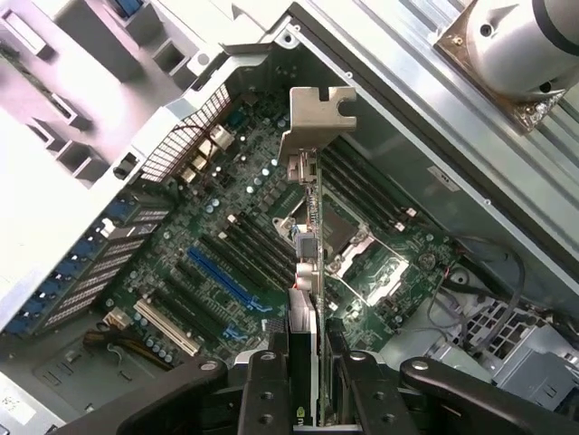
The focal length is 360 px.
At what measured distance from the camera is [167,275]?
0.40m

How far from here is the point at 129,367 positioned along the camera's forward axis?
1.188ft

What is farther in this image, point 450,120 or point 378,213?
point 450,120

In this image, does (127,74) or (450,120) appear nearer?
(127,74)

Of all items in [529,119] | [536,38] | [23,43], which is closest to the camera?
[536,38]

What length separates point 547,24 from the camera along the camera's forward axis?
0.33 meters

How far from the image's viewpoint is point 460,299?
43.2 cm

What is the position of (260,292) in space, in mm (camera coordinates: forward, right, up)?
(403, -32, -79)

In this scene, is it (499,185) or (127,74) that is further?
(499,185)

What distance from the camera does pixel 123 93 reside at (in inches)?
16.14

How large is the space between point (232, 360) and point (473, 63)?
450 mm

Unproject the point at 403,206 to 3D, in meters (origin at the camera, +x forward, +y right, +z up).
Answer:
(0.408, 0.132, 0.018)

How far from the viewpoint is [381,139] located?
12.96 inches

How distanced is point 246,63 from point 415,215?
0.24 metres

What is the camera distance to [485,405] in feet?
0.27

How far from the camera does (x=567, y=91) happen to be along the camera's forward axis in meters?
0.42

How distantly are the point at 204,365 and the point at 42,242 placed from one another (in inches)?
16.14

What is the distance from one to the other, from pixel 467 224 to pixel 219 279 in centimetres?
25.8

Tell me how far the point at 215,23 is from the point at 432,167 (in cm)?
30.5

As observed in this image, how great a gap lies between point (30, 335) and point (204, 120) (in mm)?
238

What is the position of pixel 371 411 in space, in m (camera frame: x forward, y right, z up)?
(0.078, 0.018, -0.042)

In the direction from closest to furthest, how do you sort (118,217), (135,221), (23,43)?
1. (118,217)
2. (135,221)
3. (23,43)

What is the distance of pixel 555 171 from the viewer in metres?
0.45
